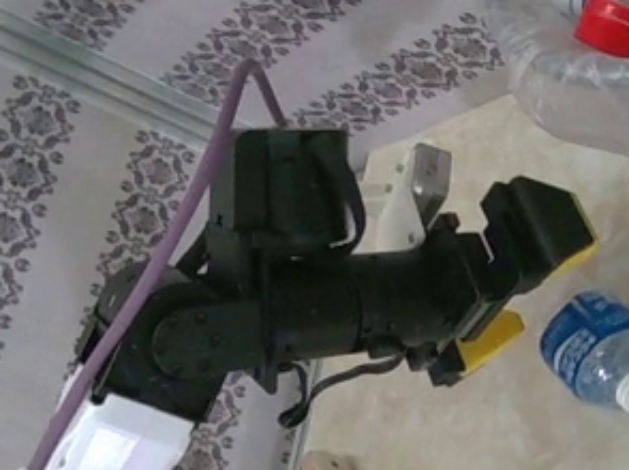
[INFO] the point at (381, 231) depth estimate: 0.546 m
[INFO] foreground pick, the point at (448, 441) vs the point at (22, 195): the point at (448, 441)
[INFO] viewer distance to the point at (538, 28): 0.299 m
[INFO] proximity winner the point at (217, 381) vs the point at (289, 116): the point at (217, 381)
